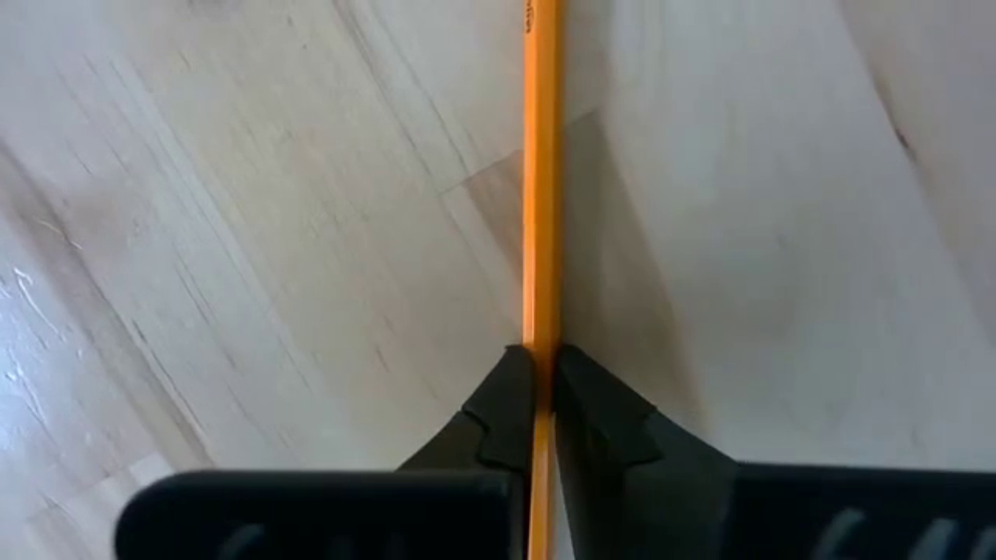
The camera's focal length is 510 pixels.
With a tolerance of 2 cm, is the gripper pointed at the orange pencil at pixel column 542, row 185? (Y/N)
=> N.
